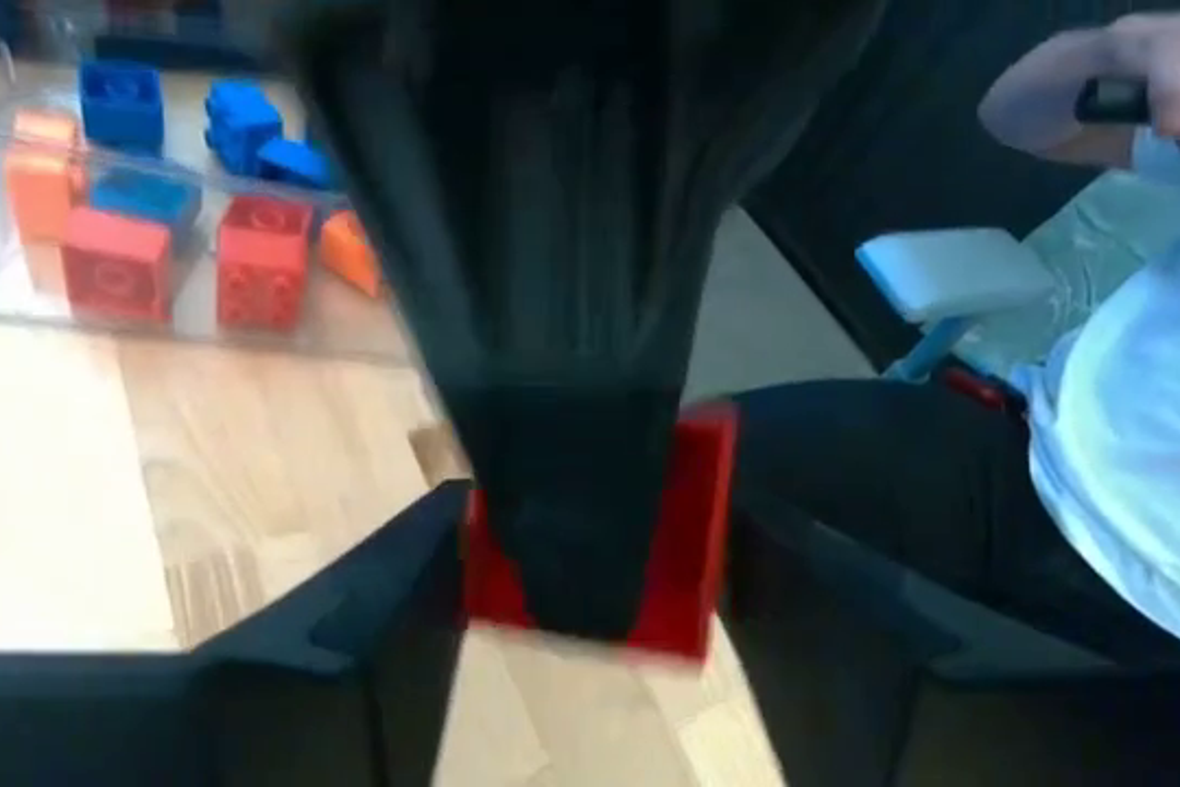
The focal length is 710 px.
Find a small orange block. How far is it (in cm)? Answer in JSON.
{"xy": [344, 250], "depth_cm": 31.1}
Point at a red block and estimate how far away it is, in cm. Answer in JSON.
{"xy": [263, 232], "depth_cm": 28.4}
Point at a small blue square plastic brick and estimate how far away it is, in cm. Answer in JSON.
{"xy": [121, 90], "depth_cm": 30.0}
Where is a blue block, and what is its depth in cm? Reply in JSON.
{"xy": [243, 116], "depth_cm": 30.9}
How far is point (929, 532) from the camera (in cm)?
67.5
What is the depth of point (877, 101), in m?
1.71
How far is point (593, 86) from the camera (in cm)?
6.4
